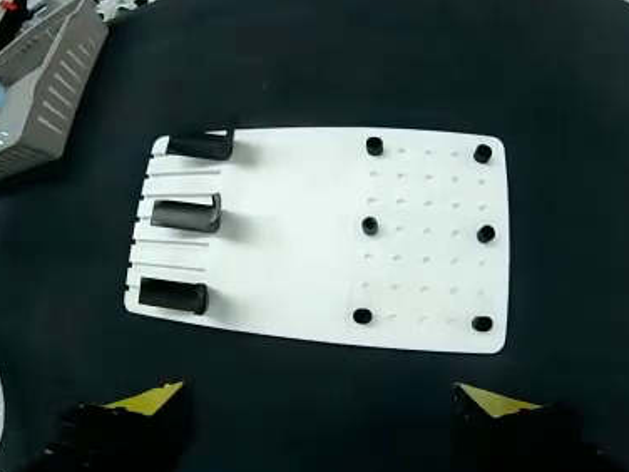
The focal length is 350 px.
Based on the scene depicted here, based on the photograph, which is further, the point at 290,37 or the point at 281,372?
the point at 290,37

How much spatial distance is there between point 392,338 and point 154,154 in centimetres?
25.7

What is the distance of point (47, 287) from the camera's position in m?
0.305

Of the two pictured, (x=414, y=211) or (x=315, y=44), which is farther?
(x=315, y=44)

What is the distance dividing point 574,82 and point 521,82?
0.207 ft

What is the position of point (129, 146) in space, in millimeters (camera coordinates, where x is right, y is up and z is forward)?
(-188, 94, 318)

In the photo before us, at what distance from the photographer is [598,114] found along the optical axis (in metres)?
0.231

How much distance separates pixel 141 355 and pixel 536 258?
12.72 inches

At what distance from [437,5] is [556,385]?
35.9 centimetres

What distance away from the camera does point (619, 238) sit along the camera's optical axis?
0.677ft

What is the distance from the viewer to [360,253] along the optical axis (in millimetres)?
238

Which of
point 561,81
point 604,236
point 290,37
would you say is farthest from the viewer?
point 290,37

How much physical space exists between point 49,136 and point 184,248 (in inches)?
9.92

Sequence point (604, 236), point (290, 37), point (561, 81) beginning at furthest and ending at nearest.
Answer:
point (290, 37) → point (561, 81) → point (604, 236)

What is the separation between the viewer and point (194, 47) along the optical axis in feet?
1.096

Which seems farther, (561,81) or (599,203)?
(561,81)

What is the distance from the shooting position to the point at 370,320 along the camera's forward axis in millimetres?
219

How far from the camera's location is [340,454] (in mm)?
217

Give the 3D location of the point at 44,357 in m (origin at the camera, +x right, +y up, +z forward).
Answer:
(-0.300, -0.127, 0.288)

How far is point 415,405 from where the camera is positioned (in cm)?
21.5

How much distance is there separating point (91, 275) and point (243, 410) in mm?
197

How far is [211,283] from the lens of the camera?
0.838ft

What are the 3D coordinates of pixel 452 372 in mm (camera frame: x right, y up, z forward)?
(94, -92, 215)
